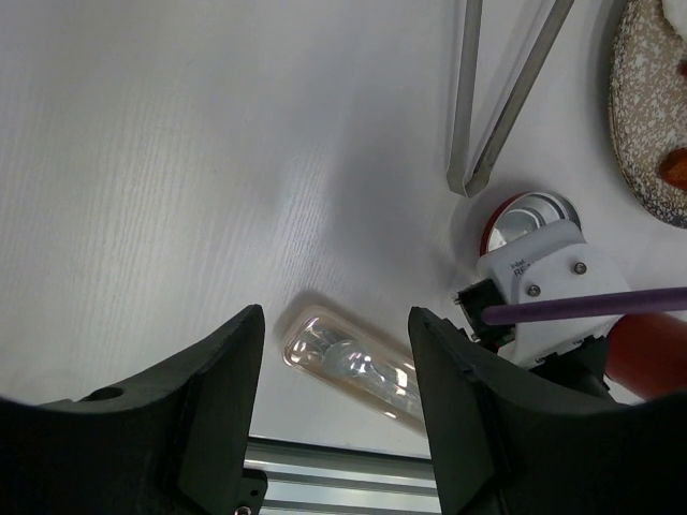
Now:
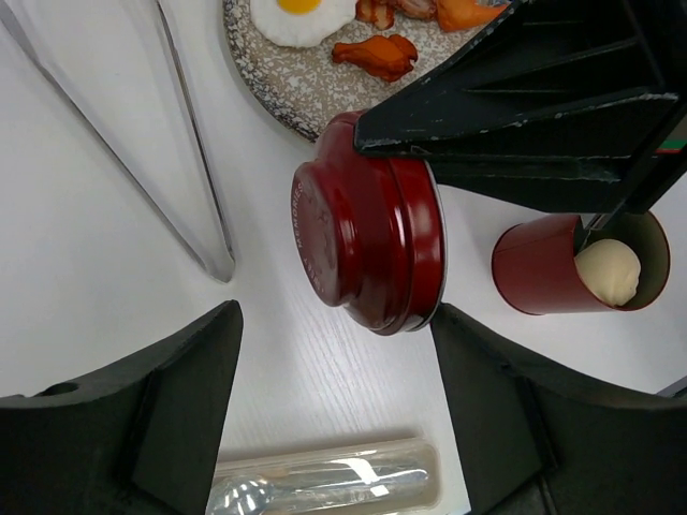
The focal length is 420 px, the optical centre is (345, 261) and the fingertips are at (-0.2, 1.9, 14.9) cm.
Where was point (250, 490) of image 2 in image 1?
[366, 362]
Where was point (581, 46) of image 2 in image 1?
out of view
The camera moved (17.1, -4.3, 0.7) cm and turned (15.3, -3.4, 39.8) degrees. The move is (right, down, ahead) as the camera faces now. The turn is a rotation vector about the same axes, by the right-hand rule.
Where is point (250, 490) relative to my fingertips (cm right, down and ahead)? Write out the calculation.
In image 1: (366, 362)
Lens distortion: small
Without the rotation = (366, 362) rotated by (-15.3, 3.4, -39.8) degrees = (499, 432)
Shift in x = 499 - 250 = 249 px
Pixels from centre = 499 - 345 = 154 px
Depth = (focal length · move right - pixels from centre · move ahead) / shift = (420 · 17.1 - 154 · 0.7) / 249 = (7182 - 107.8) / 249 = 7074.2 / 249 = 28.4 cm
Right of the camera ≈ -6.5 cm
Down from the camera ≈ 15.7 cm
Offset = (right, down, depth) - fingertips = (-6.5, 15.7, 28.4) - (-0.2, 1.9, 14.9) = (-6.3, 13.8, 13.5) cm
Would closing now pinch that exact spot? no
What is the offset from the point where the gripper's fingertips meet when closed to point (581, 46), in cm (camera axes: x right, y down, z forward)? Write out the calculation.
In image 1: out of view, so can't triangulate
Estimated depth ≈ 13.0 cm
Right of the camera ≈ 7.4 cm
Down from the camera ≈ -6.8 cm
Offset = (right, down, depth) - fingertips = (7.4, -6.8, 13.0) - (-0.2, 1.9, 14.9) = (7.6, -8.7, -1.9) cm
Would closing now pinch that exact spot? no
